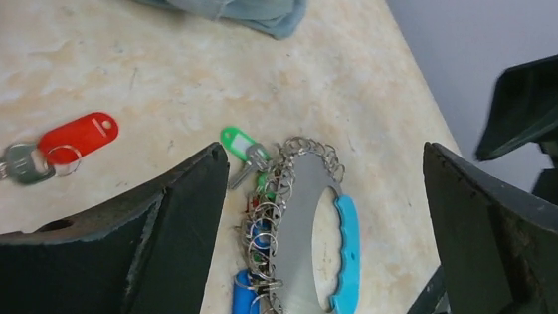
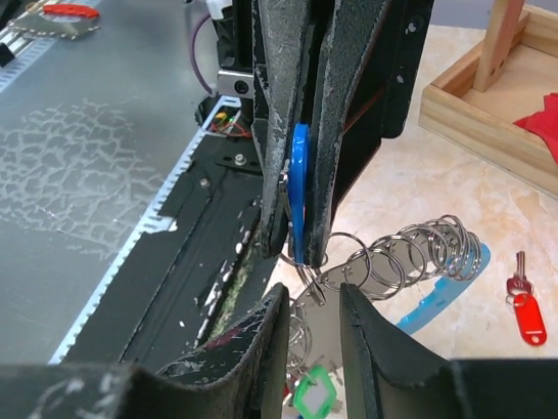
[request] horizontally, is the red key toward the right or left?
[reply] Right.
